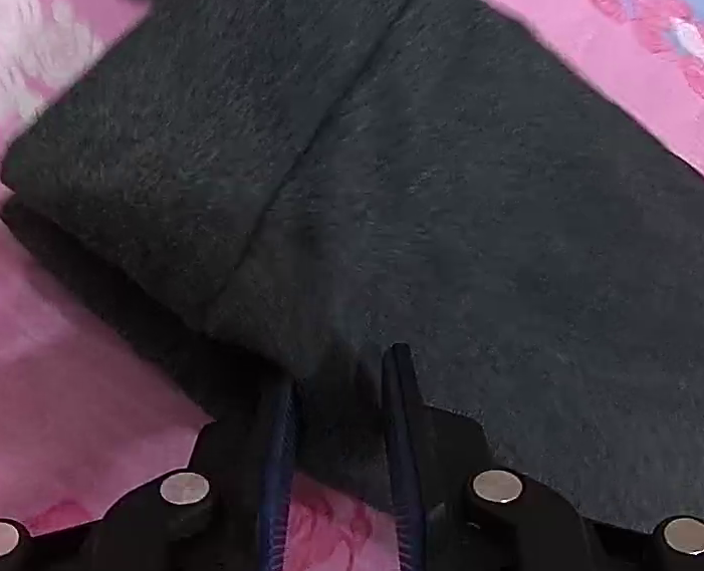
Looking at this photo, what's the depth of the surface at (569, 114)?
175 mm
Camera distance of the surface at (489, 544)?
76 mm
Work out how far the surface at (569, 114) is from the surface at (636, 387).
83 mm
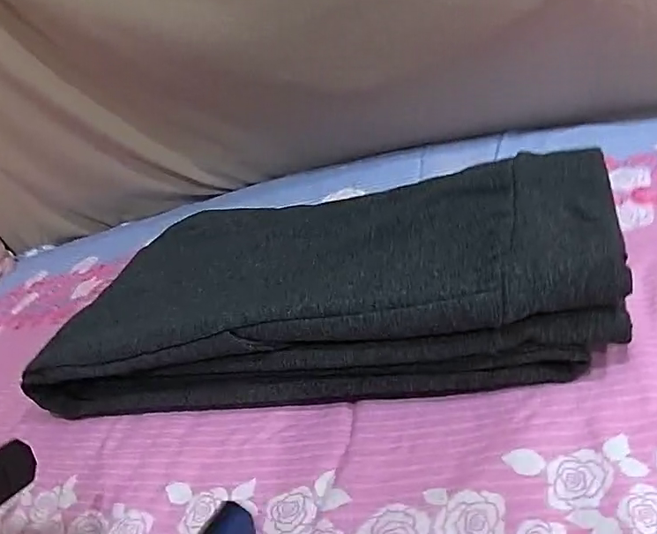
Looking at this photo, what's the depth of the surface at (602, 99)?
422 mm
Camera distance of the surface at (584, 158)?
262 mm
Work out how far the surface at (181, 496) is from the surface at (9, 190).
593 mm
